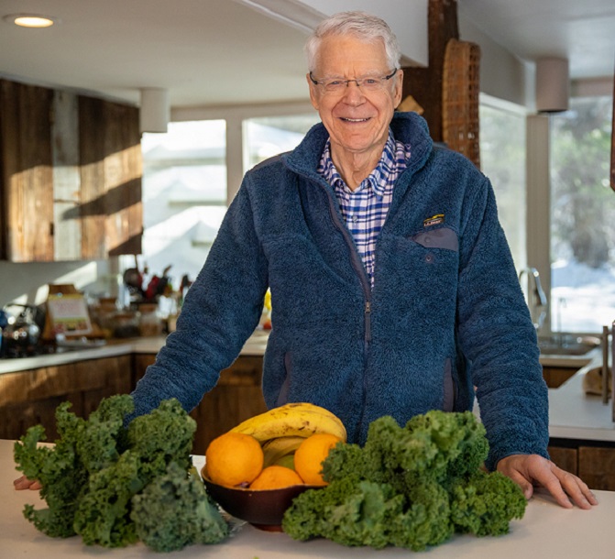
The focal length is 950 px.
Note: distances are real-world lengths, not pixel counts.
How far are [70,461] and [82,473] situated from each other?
26 millimetres

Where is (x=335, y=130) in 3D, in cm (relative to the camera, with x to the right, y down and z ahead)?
(6, -29, 187)

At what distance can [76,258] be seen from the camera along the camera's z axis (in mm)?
5410

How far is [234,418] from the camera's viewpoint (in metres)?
4.81

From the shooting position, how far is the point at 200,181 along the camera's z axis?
647cm

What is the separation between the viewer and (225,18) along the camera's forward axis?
3.82 metres

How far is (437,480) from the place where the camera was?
1.28 m

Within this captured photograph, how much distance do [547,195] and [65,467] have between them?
631 centimetres

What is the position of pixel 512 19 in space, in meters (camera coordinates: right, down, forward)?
(1.18, -1.50, 5.49)

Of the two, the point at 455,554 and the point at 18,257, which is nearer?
the point at 455,554

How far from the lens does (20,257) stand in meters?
4.99

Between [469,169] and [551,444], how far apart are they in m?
1.31

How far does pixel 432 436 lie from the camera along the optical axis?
124cm

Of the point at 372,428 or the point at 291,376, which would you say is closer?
the point at 372,428

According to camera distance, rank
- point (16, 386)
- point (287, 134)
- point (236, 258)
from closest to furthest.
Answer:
point (236, 258)
point (16, 386)
point (287, 134)

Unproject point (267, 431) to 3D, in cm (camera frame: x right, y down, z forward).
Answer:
(-6, 23, 144)

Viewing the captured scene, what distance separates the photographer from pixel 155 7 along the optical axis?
3607 millimetres

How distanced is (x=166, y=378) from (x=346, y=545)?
59 centimetres

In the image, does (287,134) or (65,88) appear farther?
(287,134)

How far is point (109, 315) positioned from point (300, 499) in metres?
4.22

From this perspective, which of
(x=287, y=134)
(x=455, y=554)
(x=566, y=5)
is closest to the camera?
(x=455, y=554)

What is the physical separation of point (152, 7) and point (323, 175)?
6.27 feet

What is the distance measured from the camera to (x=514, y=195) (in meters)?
7.38
